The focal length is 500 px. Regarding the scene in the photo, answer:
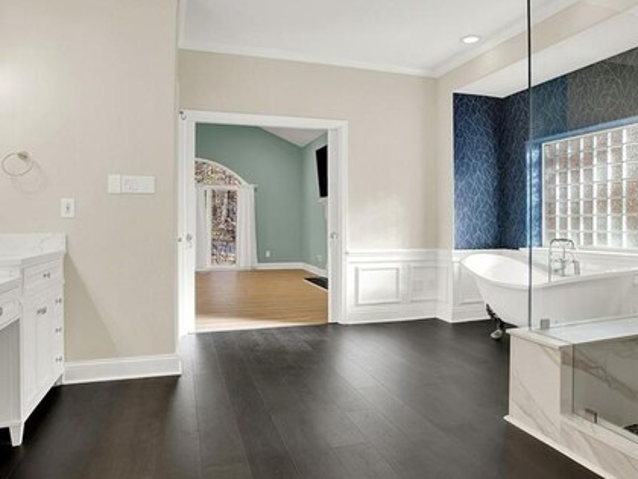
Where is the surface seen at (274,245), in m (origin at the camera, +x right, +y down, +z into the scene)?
(-0.95, 0.13, 10.93)

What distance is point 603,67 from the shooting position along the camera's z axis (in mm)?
3353

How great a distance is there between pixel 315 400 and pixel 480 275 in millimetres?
1852

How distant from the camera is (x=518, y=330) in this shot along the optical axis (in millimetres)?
2529

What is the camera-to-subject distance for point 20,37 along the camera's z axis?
313cm

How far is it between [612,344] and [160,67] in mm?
3175

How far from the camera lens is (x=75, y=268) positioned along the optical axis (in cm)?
325

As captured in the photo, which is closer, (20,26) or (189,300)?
(20,26)

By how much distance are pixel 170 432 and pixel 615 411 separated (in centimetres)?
215

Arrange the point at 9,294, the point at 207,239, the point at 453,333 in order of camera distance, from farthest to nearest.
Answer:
the point at 207,239, the point at 453,333, the point at 9,294

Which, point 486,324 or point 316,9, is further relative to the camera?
point 486,324

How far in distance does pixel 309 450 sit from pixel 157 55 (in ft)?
8.66

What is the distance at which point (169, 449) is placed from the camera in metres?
2.29

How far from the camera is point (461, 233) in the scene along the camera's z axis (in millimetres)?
4958

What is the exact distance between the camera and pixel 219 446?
231cm

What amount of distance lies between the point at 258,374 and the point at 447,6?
297 cm

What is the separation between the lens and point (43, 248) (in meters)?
3.12

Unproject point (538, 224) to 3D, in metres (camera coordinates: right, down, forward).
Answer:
(2.05, -0.14, 4.51)

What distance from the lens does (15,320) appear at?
2320mm

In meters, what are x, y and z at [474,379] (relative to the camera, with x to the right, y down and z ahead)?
(1.01, 0.90, 3.17)

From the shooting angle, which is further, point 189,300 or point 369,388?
point 189,300

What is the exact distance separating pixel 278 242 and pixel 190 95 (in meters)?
6.65

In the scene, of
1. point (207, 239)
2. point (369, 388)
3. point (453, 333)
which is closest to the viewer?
point (369, 388)
